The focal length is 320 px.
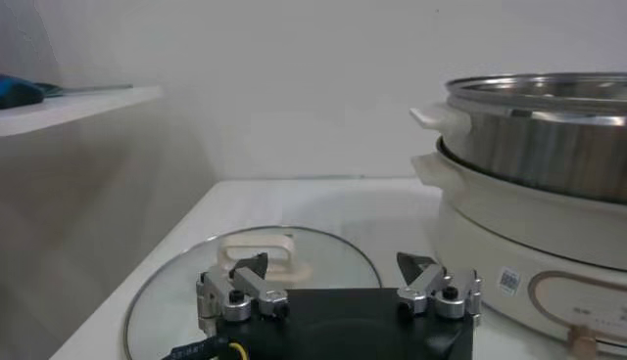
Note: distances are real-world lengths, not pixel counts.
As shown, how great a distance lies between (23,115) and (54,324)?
86.0cm

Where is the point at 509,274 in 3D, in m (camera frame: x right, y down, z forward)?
(0.179, 0.085, 0.296)

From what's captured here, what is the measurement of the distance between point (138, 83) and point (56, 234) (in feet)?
1.464

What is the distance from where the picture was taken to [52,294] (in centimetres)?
84.7

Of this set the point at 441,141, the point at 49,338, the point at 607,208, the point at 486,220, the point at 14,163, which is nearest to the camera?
the point at 607,208

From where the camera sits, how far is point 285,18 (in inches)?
23.28

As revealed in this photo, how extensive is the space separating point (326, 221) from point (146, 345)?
0.977 feet

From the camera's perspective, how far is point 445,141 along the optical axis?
1.181 ft

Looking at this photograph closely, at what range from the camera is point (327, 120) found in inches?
25.85

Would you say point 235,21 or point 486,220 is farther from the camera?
point 235,21

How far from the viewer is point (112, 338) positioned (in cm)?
32.1

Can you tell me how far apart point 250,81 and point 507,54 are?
491mm

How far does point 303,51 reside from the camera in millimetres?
611

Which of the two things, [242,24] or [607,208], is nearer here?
[607,208]

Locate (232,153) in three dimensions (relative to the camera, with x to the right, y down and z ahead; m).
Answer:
(-0.180, -0.064, 0.690)

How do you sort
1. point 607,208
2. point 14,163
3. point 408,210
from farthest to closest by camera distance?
point 14,163
point 408,210
point 607,208

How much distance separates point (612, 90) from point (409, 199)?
0.314m

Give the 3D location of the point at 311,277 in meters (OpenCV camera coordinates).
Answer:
(-0.007, 0.115, 0.392)

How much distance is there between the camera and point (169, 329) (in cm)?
32.8

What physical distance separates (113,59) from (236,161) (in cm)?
31.2

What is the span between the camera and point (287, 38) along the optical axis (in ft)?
1.981

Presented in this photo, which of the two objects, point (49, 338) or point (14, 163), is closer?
point (14, 163)

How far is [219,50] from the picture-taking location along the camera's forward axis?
616mm
